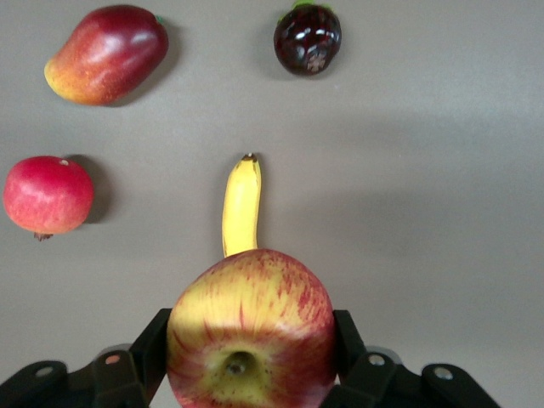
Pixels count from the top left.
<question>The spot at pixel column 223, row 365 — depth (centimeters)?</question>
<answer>12cm.</answer>
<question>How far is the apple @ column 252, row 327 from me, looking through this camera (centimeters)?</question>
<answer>12cm.</answer>
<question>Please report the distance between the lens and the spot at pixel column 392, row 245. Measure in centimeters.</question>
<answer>38cm.</answer>
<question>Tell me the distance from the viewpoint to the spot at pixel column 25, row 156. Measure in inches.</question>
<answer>14in.</answer>
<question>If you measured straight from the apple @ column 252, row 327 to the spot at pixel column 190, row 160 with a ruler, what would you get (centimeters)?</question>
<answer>28cm.</answer>
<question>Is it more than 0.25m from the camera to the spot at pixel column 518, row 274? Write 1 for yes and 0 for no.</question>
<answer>1</answer>
